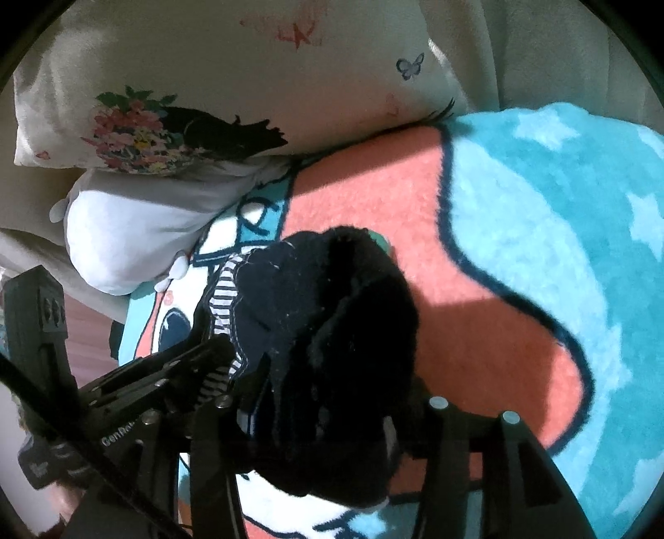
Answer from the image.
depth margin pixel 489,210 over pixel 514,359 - 2.3 cm.
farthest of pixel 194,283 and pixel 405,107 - Pixel 194,283.
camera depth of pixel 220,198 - 24.0 cm.
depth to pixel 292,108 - 12.7 cm.
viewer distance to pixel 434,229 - 13.8 cm.
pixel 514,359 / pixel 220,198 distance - 28.2 cm.
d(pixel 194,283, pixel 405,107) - 27.1 cm.
